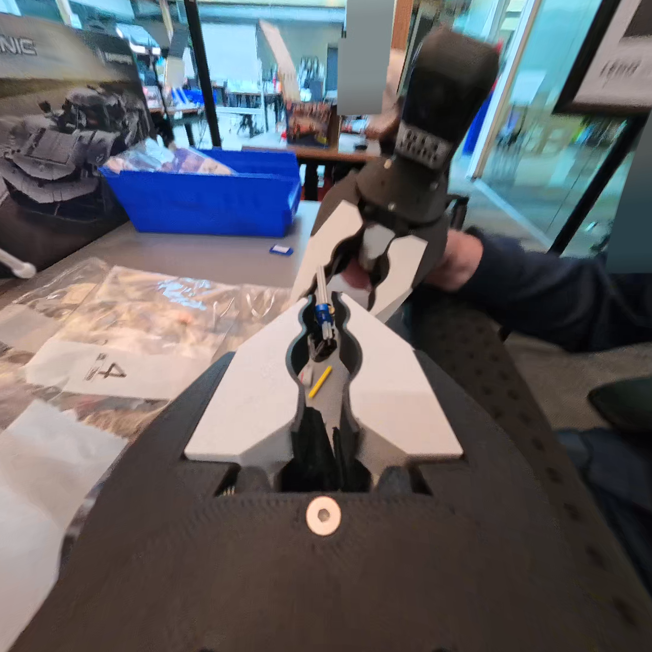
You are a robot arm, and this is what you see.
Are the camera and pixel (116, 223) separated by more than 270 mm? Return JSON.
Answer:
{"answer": true}
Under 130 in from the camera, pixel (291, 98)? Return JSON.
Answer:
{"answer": true}
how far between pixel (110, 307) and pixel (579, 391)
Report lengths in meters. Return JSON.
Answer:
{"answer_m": 1.60}
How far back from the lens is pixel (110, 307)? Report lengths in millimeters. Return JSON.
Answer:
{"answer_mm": 262}
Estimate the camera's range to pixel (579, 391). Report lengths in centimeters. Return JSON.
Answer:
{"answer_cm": 116}
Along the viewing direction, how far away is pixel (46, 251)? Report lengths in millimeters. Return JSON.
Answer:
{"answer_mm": 392}
